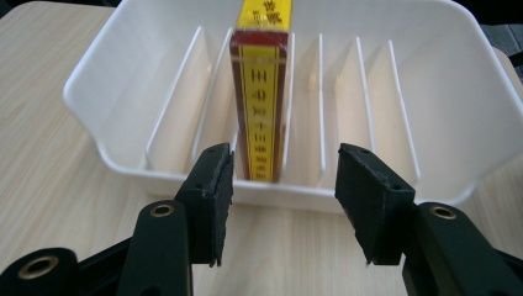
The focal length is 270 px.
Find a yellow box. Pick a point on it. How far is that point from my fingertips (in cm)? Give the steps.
Where the fingertips would meet: at (284, 165), depth: about 11.4 cm
Yellow box: at (259, 100), depth: about 13.9 cm
Ahead = object depth - fingertip depth = 13.9 - 11.4 = 2.5 cm
Right of the fingertips: about -1.1 cm
Down from the fingertips: about -3.2 cm
Straight-line distance = sqrt(ahead^2 + right^2 + down^2) = sqrt(2.5^2 + (-1.1)^2 + (-3.2)^2) = 4.2 cm
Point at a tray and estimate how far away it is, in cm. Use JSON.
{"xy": [112, 93], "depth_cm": 17.4}
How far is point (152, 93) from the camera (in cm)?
22.4
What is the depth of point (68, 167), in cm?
21.9
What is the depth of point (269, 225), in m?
0.193
